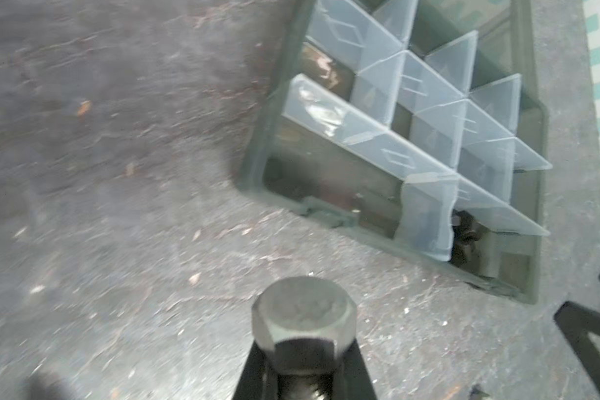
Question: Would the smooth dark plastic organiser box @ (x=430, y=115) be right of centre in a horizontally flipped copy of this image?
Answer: no

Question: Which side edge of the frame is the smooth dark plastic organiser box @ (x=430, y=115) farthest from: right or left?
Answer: left

